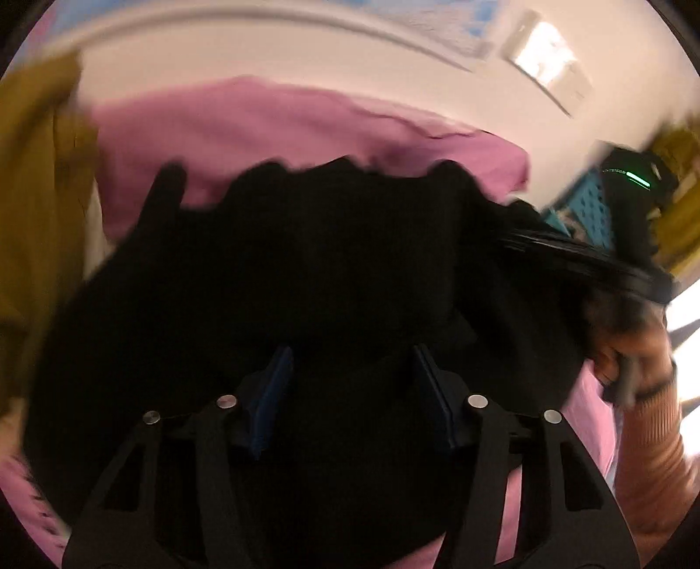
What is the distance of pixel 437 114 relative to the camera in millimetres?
283

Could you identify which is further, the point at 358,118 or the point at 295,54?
the point at 358,118

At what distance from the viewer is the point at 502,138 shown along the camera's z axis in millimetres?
354

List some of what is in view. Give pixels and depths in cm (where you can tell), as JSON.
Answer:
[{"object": "olive-yellow garment", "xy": [40, 175]}, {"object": "pink cloth", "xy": [263, 123], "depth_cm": 20.6}, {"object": "wall socket", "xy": [546, 66]}, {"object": "blue basket", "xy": [586, 209]}, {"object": "black garment", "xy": [327, 262]}]

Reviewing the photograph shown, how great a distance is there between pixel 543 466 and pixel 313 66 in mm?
294

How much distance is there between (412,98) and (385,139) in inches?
2.54

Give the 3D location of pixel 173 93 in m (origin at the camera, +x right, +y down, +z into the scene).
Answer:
(-0.151, -0.162, 0.152)

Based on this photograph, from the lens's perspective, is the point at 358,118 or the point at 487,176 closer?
the point at 358,118

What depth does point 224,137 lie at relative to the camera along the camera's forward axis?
198 mm

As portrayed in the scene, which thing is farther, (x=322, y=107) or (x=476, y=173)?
(x=476, y=173)

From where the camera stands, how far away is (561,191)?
634 millimetres

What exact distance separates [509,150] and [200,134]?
471mm

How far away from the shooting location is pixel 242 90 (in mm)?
182

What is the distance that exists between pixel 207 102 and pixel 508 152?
0.46 metres

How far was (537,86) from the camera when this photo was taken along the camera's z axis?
248 millimetres

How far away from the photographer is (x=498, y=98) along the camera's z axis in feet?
0.89

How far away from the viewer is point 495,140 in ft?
1.15

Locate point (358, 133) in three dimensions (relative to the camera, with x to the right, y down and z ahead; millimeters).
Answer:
(8, -154, 249)
